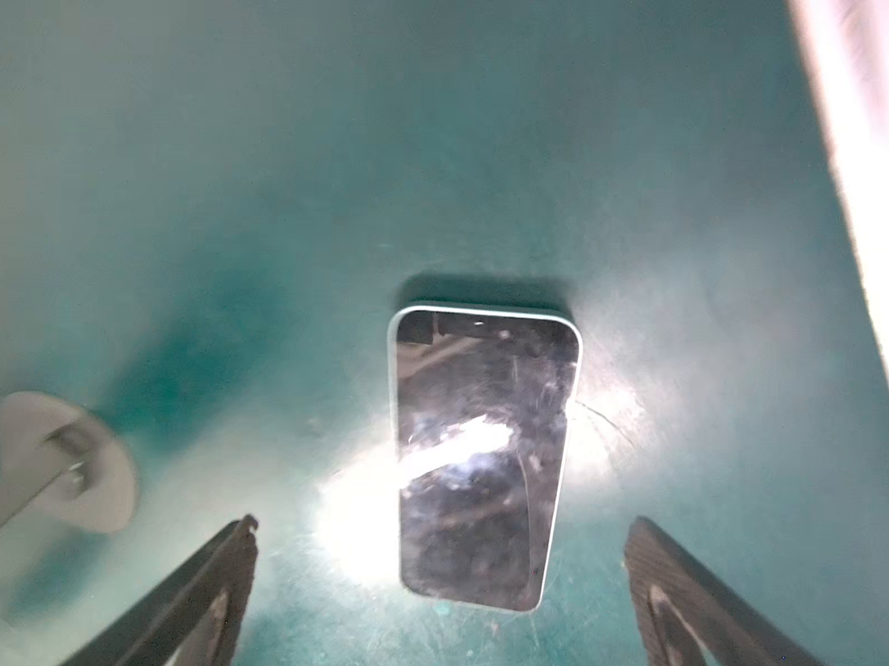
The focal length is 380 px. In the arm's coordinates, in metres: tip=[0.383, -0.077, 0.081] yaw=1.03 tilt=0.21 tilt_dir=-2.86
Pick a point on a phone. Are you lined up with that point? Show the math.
Phone: at (483, 366)
Where the gripper would land: (461, 403)
Offset right in the picture ≈ 0.008 m
Offset up in the picture ≈ 0.016 m
Picture right, in the arm's axes = (cos(yaw), sin(yaw)) = (cos(1.03), sin(1.03)) = (0.515, 0.857)
Picture up, in the arm's axes = (-sin(yaw), cos(yaw)) = (-0.857, 0.515)
Move = offset right · picture right + offset up · picture up = 0.008 · (0.515, 0.857) + 0.016 · (-0.857, 0.515) = (-0.010, 0.015) m
New position = tip + move = (0.383, -0.077) + (-0.010, 0.015) = (0.373, -0.062) m
Distance to move = √((-0.010)² + 0.015²) = 0.018 m
Lined up (within 0.02 m)? 0.018 < 0.02, so yes
